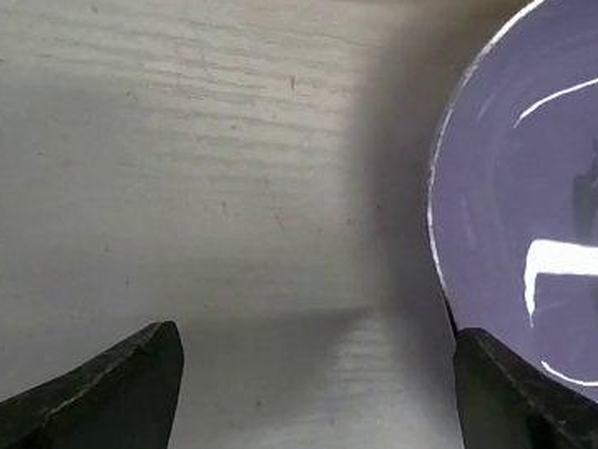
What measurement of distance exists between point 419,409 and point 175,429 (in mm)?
66

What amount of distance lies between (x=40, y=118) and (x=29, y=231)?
0.024 m

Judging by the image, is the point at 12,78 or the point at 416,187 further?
the point at 416,187

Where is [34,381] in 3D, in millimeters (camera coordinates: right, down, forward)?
(-58, 35, 144)

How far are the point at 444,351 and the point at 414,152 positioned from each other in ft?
0.179

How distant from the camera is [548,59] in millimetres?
158

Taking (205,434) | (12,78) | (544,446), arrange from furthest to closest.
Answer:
(205,434), (12,78), (544,446)

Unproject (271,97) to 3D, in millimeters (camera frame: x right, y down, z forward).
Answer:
(-6, -29, 152)

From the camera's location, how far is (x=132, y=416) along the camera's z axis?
0.118m

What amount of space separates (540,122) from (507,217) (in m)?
0.025

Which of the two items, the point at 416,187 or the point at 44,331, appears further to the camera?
the point at 416,187

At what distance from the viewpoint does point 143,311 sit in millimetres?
149

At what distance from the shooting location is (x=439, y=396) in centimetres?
17.6

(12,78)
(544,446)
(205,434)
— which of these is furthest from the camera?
(205,434)

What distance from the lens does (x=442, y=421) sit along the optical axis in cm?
17.7

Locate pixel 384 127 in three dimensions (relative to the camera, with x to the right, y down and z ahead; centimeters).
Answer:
(2.1, -2.4, 16.1)

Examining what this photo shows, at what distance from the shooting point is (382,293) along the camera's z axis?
167 mm

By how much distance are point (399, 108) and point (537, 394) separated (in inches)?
3.36

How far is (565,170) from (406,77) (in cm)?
4.8

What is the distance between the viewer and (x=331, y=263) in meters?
0.161

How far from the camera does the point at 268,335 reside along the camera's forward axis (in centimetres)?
15.9

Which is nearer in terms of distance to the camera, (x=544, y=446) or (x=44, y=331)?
(x=544, y=446)

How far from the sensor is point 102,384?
0.351ft
